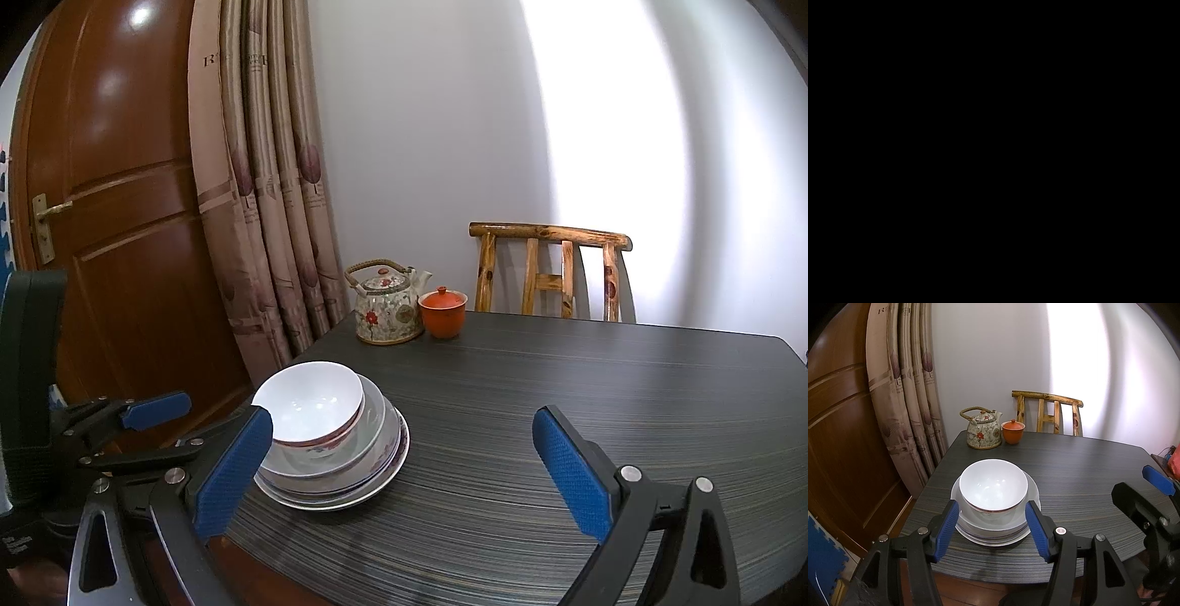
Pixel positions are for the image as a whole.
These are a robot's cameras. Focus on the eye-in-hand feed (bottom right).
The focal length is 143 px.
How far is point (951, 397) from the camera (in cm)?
80.7
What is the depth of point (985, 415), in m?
0.488
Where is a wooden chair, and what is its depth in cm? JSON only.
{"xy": [1056, 417], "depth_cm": 68.4}
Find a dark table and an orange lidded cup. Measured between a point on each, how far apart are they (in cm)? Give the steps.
Dark table: at (1075, 479), depth ≈ 36.3 cm
Orange lidded cup: at (1012, 432), depth ≈ 49.0 cm
Gap in the image plane ≈ 22.9 cm
Depth gap = 49.0 - 36.3 = 12.7 cm
Straight-line distance = √(gap in the image plane² + depth gap²) = √(22.9² + 12.7²) = 26.2 cm
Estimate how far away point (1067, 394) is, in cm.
64.5
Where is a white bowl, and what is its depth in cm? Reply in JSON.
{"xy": [994, 482], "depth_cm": 25.2}
